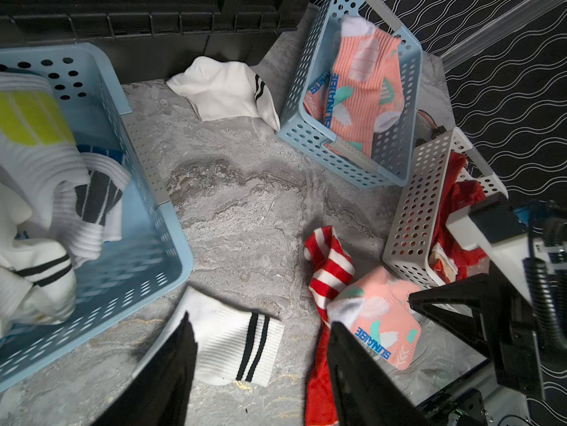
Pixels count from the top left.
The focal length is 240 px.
Left or right: where is the white sock located at (224,89) relative to the jaws?
[1] right [2] left
=> 2
What three-part shift, in the hand's frame, reaches the salmon-pink sock located at (365,99)?
[1] 16 centimeters left, 5 centimeters down and 34 centimeters forward [2] 16 centimeters right, 5 centimeters down and 34 centimeters forward [3] 16 centimeters left, 5 centimeters up and 34 centimeters forward [4] 16 centimeters right, 5 centimeters up and 34 centimeters forward
=> 4
how far is the hand from the red-and-white striped sock located at (323,250) at the finger tips
[1] 58 centimeters [2] 13 centimeters [3] 6 centimeters [4] 27 centimeters
=> 4
The white basket located at (408,244), left or right of the fingertips, and how much?
[1] 24 centimeters right [2] 24 centimeters left
=> 1
Estimate how far from the lens the white sock located at (224,89) is.
[1] 72 centimeters [2] 34 centimeters
=> 2
